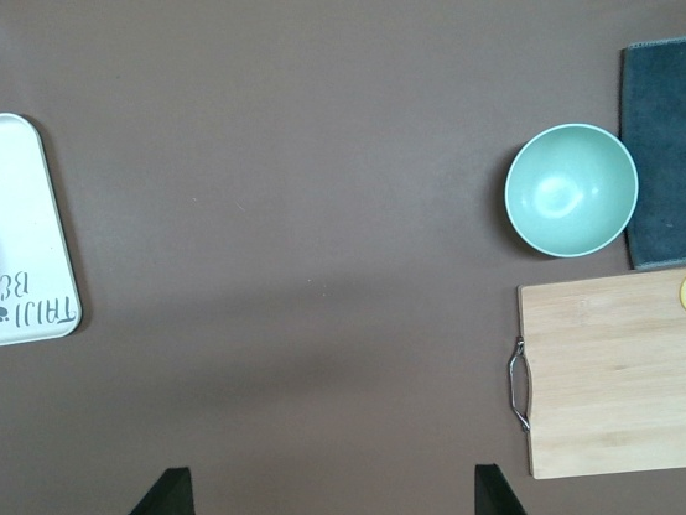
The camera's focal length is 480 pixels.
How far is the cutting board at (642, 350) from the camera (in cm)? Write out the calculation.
Physical size: about 23.5 cm
Opposite edges: (636, 273), (652, 468)
Apparent size = sqrt((652 - 636)^2 + (468 - 273)^2) = 196 px
Depth = focal length * physical size / apparent size = 480 * 23.5 / 196 = 57.6 cm
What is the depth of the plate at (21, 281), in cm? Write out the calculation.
Physical size: about 26.7 cm
Opposite edges: (24, 119), (24, 342)
Apparent size = 342 - 119 = 223 px
Depth = focal length * physical size / apparent size = 480 * 26.7 / 223 = 57.5 cm
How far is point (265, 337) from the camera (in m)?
0.58
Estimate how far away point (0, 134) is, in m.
0.56
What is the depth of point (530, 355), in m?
0.55
